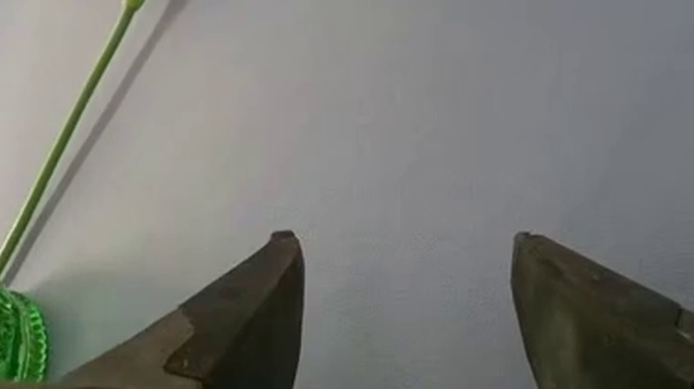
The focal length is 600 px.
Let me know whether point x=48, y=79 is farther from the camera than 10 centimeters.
yes

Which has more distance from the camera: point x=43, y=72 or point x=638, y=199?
point x=43, y=72

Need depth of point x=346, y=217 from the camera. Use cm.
15.7

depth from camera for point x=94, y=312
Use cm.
19.9

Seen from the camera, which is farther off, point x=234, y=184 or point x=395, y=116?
point x=234, y=184

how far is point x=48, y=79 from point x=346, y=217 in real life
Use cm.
16.4

